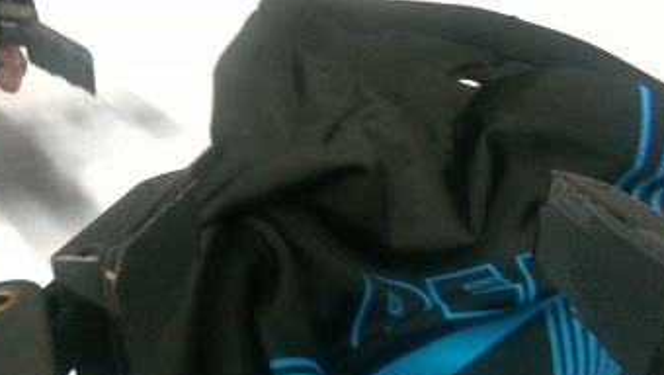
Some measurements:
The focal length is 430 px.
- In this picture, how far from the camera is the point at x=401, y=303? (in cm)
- 18 cm
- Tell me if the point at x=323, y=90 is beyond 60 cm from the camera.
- no
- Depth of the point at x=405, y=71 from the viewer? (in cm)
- 27 cm
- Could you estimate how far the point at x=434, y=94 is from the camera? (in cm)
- 26 cm
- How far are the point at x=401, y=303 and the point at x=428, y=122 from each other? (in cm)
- 11 cm
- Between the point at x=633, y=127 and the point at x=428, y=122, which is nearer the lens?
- the point at x=633, y=127
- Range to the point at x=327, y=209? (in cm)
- 21 cm
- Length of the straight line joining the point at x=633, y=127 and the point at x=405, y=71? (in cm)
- 13 cm
